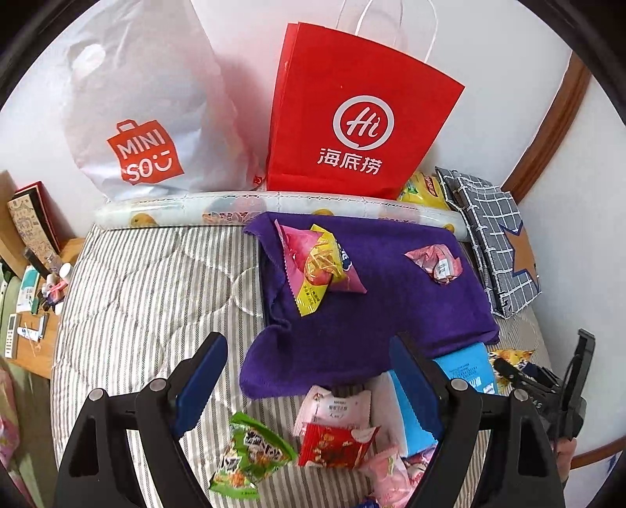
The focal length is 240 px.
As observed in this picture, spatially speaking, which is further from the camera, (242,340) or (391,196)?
(391,196)

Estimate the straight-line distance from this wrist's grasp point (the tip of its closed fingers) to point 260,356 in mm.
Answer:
85

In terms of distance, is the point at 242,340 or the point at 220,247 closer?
the point at 242,340

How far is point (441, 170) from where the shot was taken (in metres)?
0.442

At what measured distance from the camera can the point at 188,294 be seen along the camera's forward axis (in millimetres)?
252

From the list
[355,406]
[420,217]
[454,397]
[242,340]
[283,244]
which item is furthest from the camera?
[420,217]

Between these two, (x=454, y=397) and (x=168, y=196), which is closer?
(x=454, y=397)

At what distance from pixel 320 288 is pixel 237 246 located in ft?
0.424

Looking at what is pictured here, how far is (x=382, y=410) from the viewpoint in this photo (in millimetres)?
196

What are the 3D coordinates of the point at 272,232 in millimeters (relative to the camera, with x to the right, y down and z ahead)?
(-43, -46, 284)

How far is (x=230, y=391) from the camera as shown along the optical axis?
0.673 feet

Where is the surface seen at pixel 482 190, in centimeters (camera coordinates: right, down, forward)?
(42.1, -19.6, 44.8)

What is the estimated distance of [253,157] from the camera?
349 mm

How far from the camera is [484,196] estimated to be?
43.9cm

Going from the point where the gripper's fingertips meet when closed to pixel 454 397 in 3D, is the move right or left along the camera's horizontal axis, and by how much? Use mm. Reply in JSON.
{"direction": "right", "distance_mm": 50}

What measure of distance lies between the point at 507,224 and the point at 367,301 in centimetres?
45.5

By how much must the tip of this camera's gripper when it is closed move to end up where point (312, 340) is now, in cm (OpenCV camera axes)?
(0.3, 4.0, 11.8)

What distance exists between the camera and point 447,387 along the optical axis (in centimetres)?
6.8

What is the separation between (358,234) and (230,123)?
23.7 centimetres

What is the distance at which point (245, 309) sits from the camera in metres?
0.258

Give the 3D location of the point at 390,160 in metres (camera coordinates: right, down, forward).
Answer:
(0.121, -0.165, 0.317)

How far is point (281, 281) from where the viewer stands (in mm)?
274

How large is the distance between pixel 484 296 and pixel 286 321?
11.98 inches

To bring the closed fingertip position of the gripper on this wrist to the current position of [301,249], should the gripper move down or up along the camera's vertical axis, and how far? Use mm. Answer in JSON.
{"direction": "up", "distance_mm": 57}

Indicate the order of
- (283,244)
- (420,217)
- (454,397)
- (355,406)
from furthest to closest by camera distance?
(420,217) → (283,244) → (355,406) → (454,397)

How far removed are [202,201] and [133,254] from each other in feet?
0.392

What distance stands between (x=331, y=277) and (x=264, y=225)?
10.3 cm
